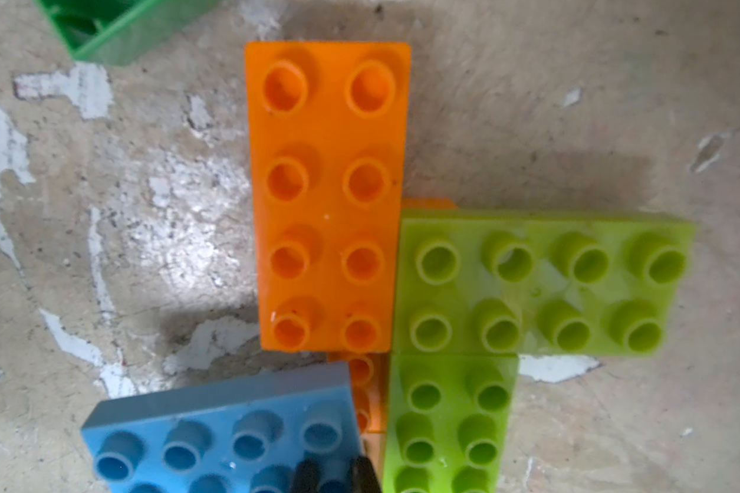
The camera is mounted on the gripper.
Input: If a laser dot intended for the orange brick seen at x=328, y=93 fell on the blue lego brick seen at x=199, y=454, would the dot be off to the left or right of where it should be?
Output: left
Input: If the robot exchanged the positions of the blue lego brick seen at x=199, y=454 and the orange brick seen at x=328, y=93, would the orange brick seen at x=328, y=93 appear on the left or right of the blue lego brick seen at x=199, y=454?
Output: left
